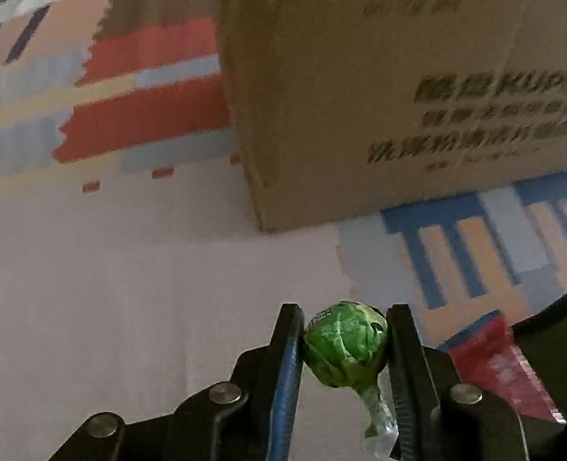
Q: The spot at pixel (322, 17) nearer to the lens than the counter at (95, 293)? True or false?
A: True.
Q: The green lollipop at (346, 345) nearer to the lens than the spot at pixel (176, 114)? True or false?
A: True.
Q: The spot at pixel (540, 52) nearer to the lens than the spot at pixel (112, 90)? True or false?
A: True.
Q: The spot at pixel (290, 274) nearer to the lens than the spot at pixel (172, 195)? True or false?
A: True.
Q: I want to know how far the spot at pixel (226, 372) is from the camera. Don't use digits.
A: One hundred eighty-two millimetres.
